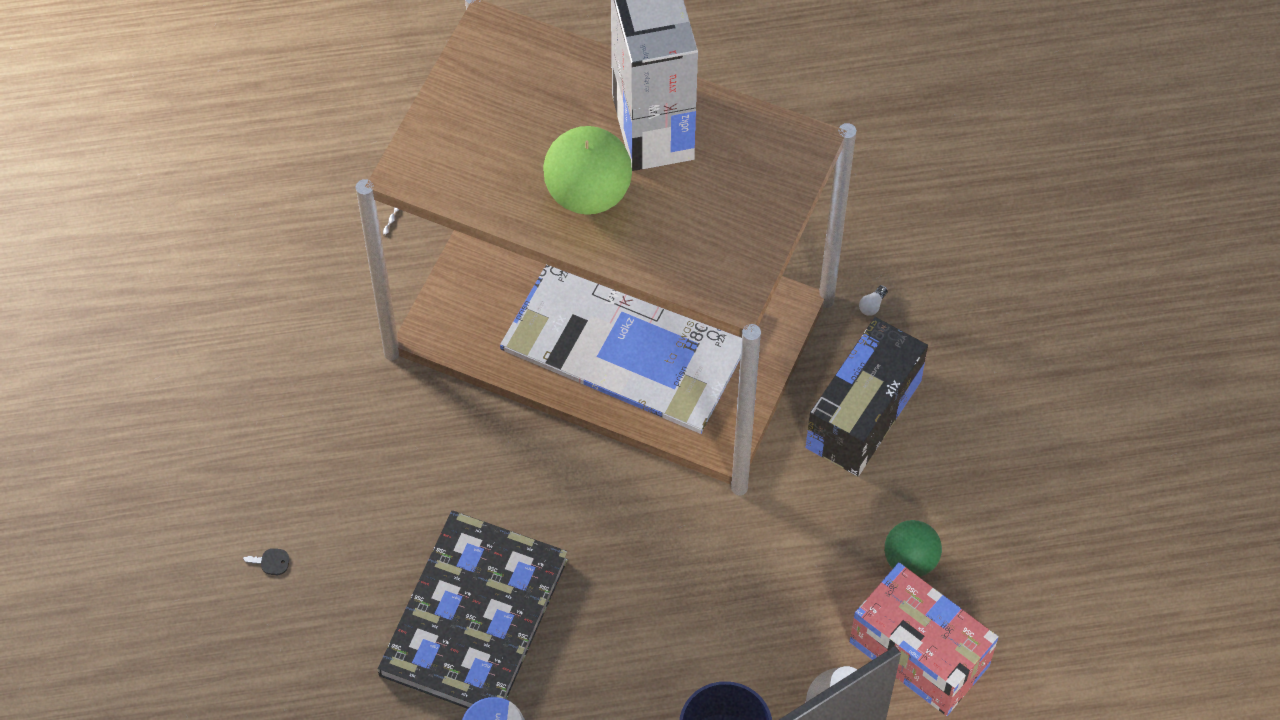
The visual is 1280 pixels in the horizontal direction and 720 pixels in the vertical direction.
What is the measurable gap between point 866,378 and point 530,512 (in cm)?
36.3

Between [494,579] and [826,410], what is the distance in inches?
14.54

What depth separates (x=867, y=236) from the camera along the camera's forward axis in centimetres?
283.0

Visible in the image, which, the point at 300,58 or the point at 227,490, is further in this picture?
the point at 300,58

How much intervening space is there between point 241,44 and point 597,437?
0.633 meters

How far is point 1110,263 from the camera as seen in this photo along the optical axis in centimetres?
281.4

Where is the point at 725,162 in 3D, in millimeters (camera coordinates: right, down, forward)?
(80, -186, 2494)

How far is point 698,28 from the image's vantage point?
9.718ft

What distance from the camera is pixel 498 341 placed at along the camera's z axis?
2747 mm

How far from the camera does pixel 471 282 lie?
278.2 cm

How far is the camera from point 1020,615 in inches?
103.07

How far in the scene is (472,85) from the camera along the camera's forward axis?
2.536m

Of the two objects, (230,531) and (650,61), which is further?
(230,531)

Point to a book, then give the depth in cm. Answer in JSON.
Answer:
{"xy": [624, 347], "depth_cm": 273.3}

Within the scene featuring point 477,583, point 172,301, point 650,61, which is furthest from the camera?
point 172,301

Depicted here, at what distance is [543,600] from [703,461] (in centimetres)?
22.1

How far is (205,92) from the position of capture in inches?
114.93

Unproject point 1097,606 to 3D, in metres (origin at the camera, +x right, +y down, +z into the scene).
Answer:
(0.452, 0.244, 2.623)
